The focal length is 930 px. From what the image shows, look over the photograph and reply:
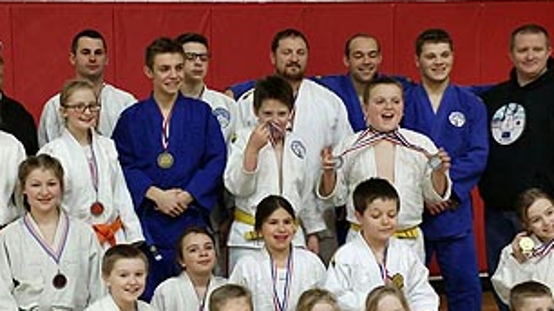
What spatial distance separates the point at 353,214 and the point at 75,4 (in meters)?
2.70

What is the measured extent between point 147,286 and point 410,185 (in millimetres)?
1400

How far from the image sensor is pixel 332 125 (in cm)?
490

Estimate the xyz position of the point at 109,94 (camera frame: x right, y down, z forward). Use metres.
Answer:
(-0.93, -0.34, 5.14)

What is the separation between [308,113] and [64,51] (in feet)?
6.89

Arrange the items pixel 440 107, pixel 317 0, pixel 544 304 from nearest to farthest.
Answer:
pixel 544 304
pixel 440 107
pixel 317 0

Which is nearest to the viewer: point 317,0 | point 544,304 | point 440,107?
point 544,304

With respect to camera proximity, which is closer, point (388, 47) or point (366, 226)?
point (366, 226)

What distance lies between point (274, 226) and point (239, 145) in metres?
0.57

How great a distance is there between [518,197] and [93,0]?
3.10 m

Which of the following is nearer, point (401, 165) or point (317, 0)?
point (401, 165)

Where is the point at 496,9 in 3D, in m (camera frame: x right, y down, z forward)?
(1.61, -1.07, 7.13)

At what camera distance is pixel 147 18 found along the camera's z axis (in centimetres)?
631

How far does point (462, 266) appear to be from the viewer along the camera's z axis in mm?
4936

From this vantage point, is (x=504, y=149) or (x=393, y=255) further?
(x=504, y=149)

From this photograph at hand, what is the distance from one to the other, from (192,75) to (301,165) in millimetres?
762

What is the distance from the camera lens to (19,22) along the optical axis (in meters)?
6.05

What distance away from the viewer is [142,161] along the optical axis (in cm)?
463

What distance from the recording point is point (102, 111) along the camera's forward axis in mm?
5058

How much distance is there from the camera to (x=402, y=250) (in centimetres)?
438

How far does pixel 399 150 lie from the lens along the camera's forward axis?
182 inches

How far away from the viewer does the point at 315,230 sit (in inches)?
187

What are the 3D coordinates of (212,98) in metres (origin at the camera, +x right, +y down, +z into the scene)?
(-0.35, -0.31, 5.08)
